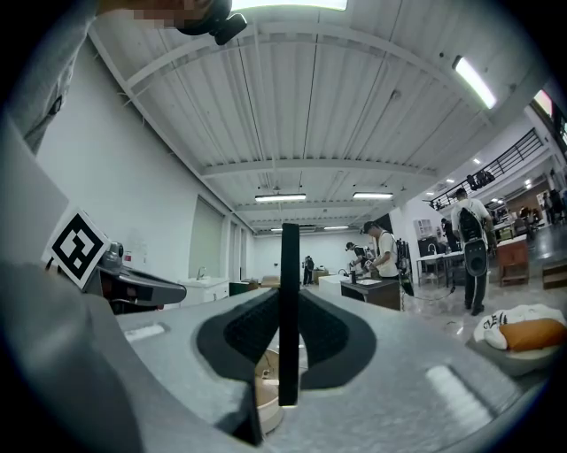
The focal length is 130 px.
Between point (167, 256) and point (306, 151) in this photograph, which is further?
point (306, 151)

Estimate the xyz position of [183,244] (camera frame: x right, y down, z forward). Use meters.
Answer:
(-1.832, 0.401, 2.038)

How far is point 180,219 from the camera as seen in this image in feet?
6.540

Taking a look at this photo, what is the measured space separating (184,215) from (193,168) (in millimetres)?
874

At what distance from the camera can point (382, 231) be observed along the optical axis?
174.0 cm

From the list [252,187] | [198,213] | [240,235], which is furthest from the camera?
[240,235]

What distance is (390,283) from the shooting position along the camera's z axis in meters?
1.323

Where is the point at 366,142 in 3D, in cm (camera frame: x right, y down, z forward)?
(139.3, -139.3, 195.8)

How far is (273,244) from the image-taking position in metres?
5.823

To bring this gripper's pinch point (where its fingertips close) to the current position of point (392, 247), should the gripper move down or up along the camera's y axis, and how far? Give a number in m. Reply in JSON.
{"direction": "down", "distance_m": 0.295}

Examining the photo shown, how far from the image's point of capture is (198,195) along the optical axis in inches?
106.72

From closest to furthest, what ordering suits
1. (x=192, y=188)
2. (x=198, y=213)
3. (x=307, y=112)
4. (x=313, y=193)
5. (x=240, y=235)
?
(x=307, y=112) → (x=192, y=188) → (x=198, y=213) → (x=313, y=193) → (x=240, y=235)

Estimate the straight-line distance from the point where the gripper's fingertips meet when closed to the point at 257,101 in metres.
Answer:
2.030

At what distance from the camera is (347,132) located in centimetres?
179.8

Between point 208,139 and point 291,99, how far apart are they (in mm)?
1407

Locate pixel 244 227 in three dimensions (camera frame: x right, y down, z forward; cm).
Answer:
(-171.7, 22.7, 526.1)

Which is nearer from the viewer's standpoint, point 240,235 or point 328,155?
point 328,155

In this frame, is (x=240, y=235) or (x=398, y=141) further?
(x=240, y=235)

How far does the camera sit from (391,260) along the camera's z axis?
5.197 ft

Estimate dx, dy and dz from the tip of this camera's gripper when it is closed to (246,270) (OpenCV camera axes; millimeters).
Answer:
(-1604, 1888, 5013)

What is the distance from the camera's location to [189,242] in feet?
7.208

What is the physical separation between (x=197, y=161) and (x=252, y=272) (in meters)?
4.627

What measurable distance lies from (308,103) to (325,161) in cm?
111.7

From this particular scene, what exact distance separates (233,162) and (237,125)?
842mm

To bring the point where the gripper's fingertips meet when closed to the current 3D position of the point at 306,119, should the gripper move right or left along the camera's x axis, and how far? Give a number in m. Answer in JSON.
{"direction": "right", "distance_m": 0.290}

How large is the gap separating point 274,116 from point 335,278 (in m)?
4.097

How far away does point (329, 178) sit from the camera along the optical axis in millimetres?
3038
